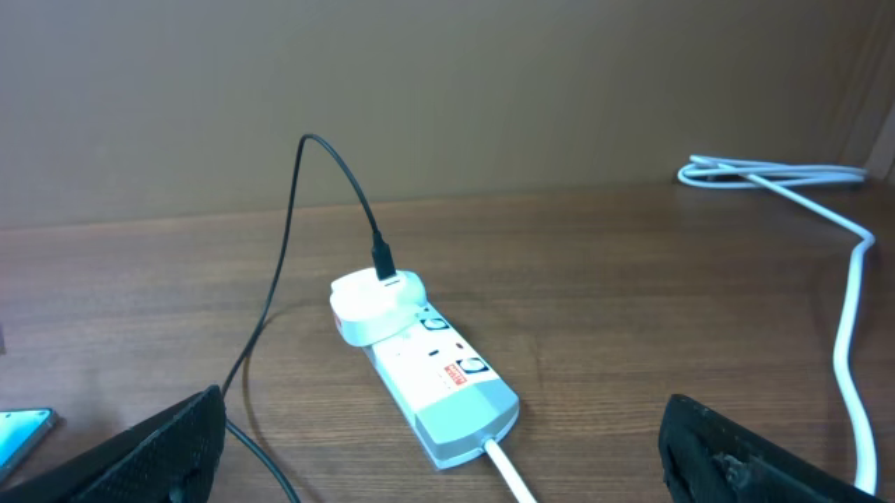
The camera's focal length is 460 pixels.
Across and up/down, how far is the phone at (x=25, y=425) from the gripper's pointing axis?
Move the gripper 292 millimeters left and 170 millimeters down.
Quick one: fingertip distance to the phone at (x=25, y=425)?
It measures 374 millimeters.
